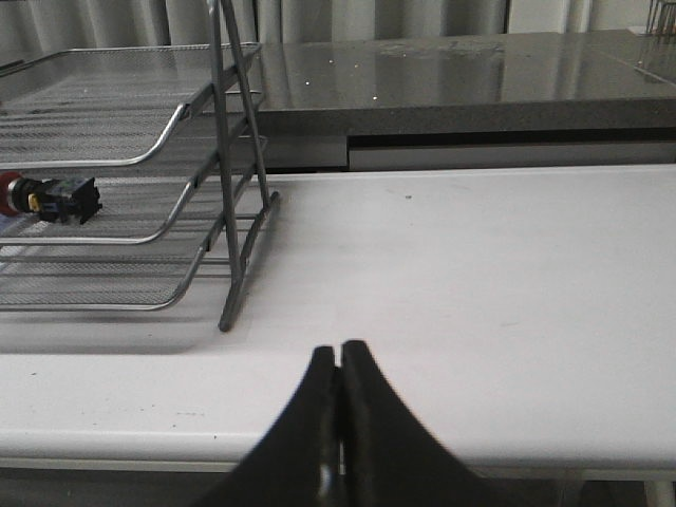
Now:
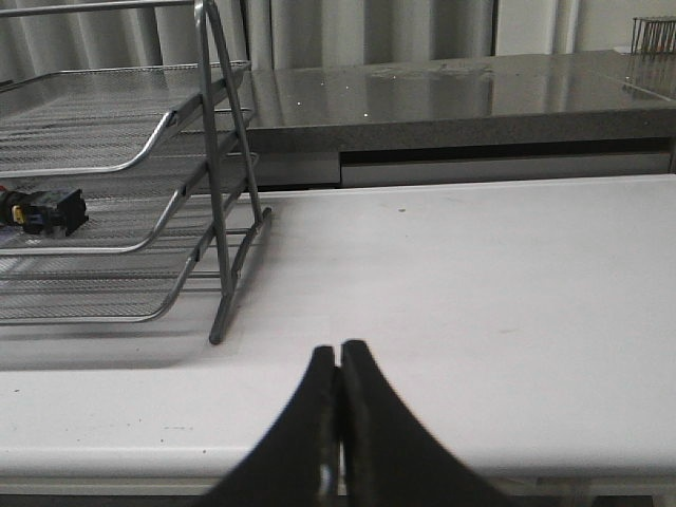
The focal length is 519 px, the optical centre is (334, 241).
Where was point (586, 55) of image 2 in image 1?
[600, 35]
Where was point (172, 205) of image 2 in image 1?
[184, 198]
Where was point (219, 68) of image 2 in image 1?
[229, 51]
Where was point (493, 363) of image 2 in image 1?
[494, 357]
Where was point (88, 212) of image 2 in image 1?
[101, 200]
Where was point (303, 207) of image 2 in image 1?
[311, 191]
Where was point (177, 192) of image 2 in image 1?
[189, 184]
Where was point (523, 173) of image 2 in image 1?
[531, 160]
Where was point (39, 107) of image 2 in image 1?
[49, 87]
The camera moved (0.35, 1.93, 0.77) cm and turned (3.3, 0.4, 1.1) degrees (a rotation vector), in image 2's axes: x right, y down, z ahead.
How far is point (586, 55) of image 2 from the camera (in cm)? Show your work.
In image 1: (600, 35)
Lens distortion: small
With the camera's turn undone = (600, 35) rotated by (-3.3, -0.4, -1.1) degrees = (586, 65)
Shift in y = 65 - 55 = 10 px
Pixels from centre = 65 - 241 = -176 px
Depth = (focal length · move down - pixels from centre · move ahead) / shift = (519 · 1.93 - (-176) · 0.77) / 10 = (1001.67 - (-135.52)) / 10 = 1137.19 / 10 = 113.7 cm
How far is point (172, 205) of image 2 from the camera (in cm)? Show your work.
In image 1: (184, 198)
Lens distortion: small
With the camera's turn undone = (184, 198) rotated by (-3.3, -0.4, -1.1) degrees = (180, 231)
Shift in y = 231 - 205 = 26 px
Pixels from centre = 231 - 241 = -10 px
Depth = (focal length · move down - pixels from centre · move ahead) / shift = (519 · 1.93 - (-10) · 0.77) / 26 = (1001.67 - (-7.7)) / 26 = 1009.37 / 26 = 38.8 cm
